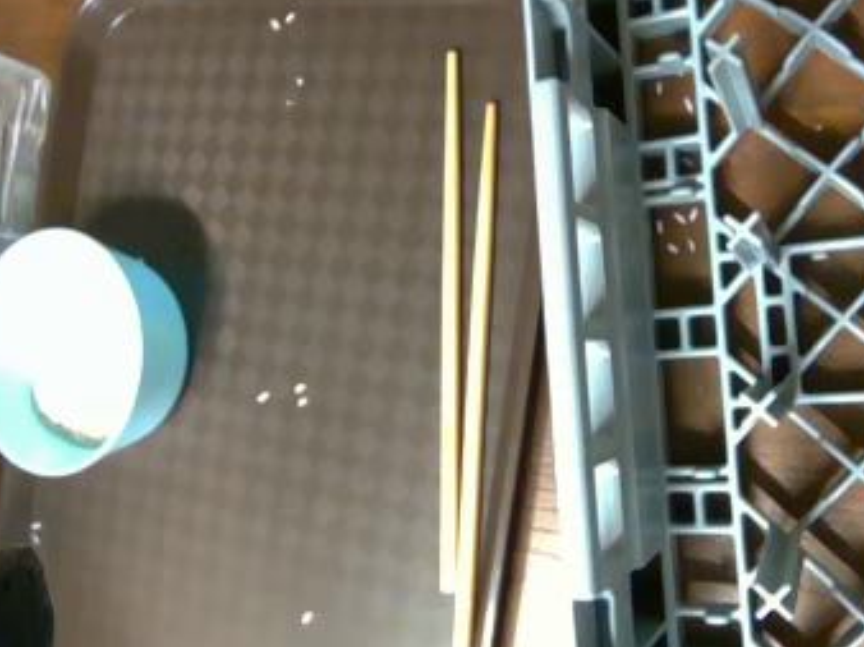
**Question:** Tell me the gap between the fingertips and the small light-blue cup at pixel column 77, row 318.
**Answer:** The Euclidean distance from the gripper fingertips to the small light-blue cup at pixel column 77, row 318 is 16.0 inches.

